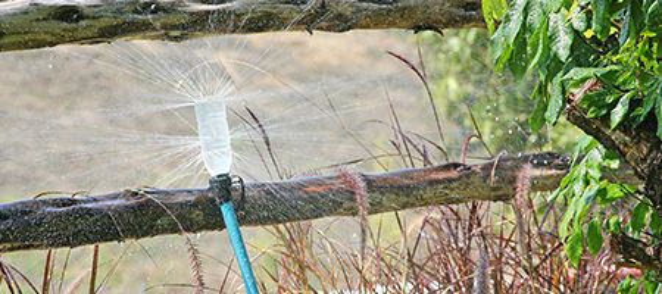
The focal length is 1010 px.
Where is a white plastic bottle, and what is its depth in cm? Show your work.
Location: (214, 135)
Edge pixels: (208, 99), (219, 172)
Apparent size = sqrt((219 - 208)**2 + (172 - 99)**2) = 74 px
Physical size ~ 19.4 cm
Distance = focal length * physical size / apparent size = 1010 * 19.4 / 74 = 264.8 cm
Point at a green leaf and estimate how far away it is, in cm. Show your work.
Location: (539, 44)
Edge pixels: (531, 68), (546, 16)
Apparent size = sqrt((546 - 531)**2 + (68 - 16)**2) = 54 px
Physical size ~ 11.5 cm
Distance = focal length * physical size / apparent size = 1010 * 11.5 / 54 = 215.1 cm
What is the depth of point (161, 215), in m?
2.837
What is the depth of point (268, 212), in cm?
293.5
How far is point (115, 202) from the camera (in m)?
2.824
